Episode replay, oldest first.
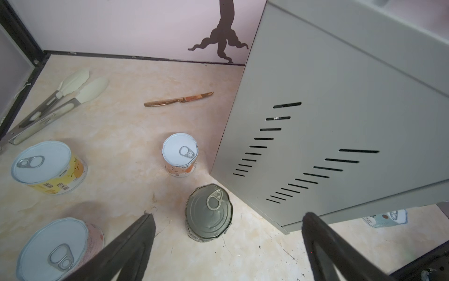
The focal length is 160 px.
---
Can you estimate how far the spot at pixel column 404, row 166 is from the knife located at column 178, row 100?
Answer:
47.3 cm
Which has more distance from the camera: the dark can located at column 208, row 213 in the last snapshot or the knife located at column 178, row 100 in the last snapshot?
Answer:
the knife
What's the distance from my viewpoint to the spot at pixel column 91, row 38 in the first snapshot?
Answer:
50.1 cm
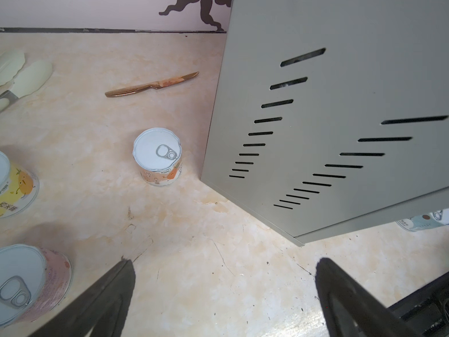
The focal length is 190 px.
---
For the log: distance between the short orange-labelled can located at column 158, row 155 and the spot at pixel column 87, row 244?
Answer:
15.8 cm
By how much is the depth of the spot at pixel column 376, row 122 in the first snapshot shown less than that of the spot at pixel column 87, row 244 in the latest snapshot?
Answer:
16.2 cm
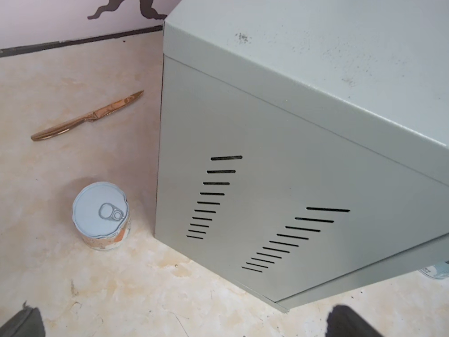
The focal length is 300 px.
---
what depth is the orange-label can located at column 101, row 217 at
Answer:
38.2 cm
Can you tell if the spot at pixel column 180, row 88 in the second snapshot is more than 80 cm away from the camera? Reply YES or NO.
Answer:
NO
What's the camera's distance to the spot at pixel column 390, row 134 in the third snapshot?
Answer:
15.5 cm
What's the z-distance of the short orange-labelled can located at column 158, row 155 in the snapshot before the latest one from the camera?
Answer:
30.0 cm
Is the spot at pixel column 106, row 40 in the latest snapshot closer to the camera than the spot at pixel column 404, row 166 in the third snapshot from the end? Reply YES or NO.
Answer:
NO
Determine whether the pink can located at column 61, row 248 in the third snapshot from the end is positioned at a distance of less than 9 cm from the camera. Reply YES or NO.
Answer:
NO
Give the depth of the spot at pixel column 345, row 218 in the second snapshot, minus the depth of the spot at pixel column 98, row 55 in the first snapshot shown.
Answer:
-30.4 cm
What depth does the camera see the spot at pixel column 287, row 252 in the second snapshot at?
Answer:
33.6 cm
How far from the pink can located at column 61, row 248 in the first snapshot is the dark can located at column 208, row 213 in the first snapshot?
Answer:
20.4 cm
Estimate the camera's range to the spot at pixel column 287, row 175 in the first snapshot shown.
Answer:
22.5 cm
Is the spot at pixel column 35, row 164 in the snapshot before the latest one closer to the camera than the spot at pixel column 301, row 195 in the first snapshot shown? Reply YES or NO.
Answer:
NO
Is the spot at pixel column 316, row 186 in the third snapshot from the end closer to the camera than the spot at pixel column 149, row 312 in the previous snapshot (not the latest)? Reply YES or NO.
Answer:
YES
